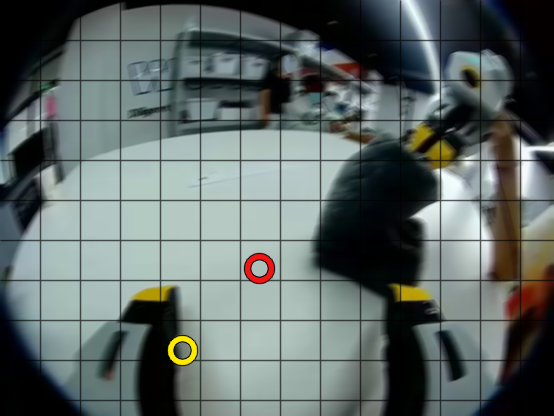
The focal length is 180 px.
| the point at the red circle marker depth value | 16.6 cm. |
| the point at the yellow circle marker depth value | 8.5 cm. |
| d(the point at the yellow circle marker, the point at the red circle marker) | 10.4 cm. |
